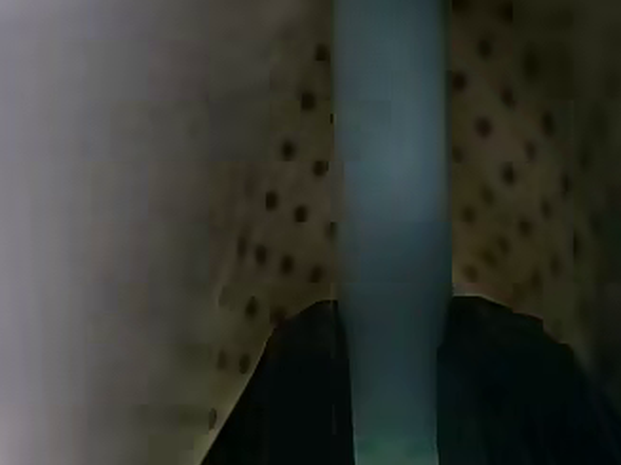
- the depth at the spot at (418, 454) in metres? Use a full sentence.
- The camera sees the spot at (418, 454) at a depth of 0.086 metres.
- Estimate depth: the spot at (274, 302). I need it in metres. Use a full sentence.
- Along the camera's viewing axis, the spot at (274, 302) is 0.115 metres out.
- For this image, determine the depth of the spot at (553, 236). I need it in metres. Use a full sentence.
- The photo places the spot at (553, 236) at a depth of 0.098 metres.
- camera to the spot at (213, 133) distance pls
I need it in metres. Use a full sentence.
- The spot at (213, 133) sits 0.121 metres from the camera.
